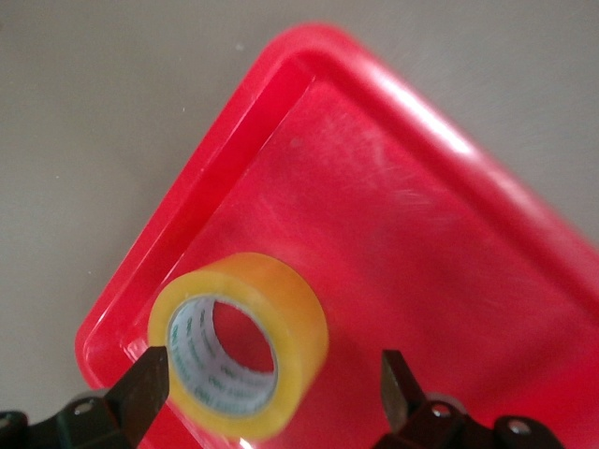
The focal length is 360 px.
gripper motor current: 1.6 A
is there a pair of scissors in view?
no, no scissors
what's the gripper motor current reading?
1.6 A
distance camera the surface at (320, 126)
approximately 0.228 metres
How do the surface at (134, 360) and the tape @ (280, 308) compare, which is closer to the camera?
the tape @ (280, 308)
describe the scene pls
A glossy red tray sits at an angle on a plain grey surface, with a roll of yellowish clear tape in it near the left side. Two black gripper fingers reach in from the bottom edge, one on each side. The image is a bit blurry.
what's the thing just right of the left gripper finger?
a roll of yellowish packing tape
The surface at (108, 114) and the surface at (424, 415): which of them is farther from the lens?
the surface at (108, 114)
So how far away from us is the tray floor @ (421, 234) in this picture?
approximately 0.218 metres
